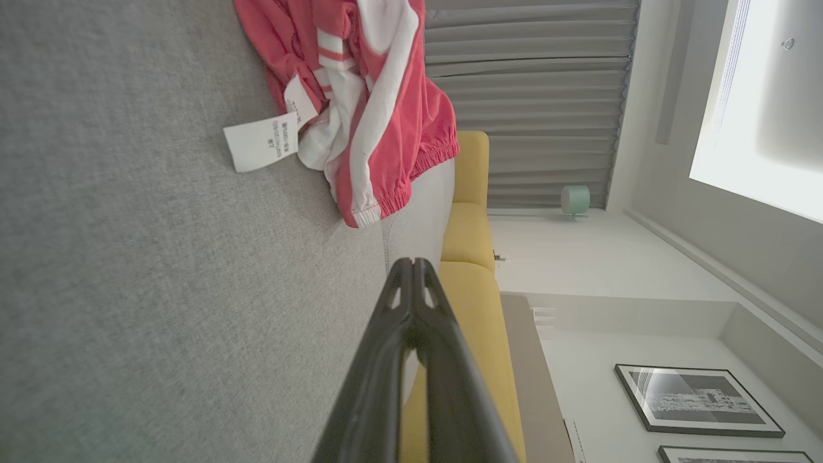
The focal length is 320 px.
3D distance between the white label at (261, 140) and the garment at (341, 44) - 61 millimeters
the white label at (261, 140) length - 32 millimeters
